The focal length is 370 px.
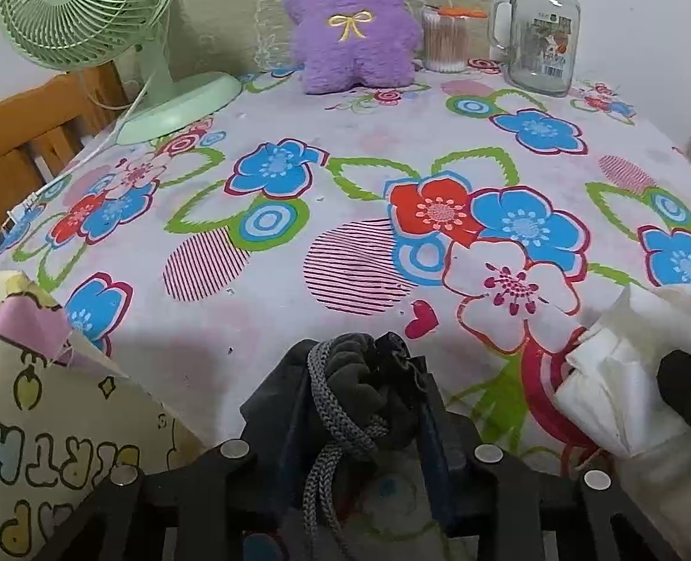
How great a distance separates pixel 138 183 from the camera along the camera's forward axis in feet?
0.930

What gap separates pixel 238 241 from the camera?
20.9 centimetres

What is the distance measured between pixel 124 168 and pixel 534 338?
0.375 m

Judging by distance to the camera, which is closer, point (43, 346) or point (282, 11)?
point (43, 346)

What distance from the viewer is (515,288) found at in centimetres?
16.3

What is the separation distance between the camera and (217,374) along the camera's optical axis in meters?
0.151

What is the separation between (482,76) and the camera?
14.42 inches

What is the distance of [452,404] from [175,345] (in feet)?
0.416

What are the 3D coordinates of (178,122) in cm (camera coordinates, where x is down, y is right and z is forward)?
(-17.3, -18.4, 35.4)

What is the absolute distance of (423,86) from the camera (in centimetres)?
34.8

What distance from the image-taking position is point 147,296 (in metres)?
0.188

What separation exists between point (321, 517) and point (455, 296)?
0.109 metres

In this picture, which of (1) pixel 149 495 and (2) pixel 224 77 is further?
(2) pixel 224 77

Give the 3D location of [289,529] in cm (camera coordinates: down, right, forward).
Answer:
(8.4, -1.9, 10.4)

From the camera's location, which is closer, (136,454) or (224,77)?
(136,454)

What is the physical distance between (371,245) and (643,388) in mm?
144

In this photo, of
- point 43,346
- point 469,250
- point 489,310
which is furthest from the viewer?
point 469,250

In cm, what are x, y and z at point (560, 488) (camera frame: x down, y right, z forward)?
(4.6, 4.7, 6.3)

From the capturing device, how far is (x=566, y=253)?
17.4 cm

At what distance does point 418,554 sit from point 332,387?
0.212 feet

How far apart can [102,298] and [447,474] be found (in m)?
0.213

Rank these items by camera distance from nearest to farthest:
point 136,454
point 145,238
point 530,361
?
point 136,454
point 530,361
point 145,238

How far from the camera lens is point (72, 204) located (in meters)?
0.289
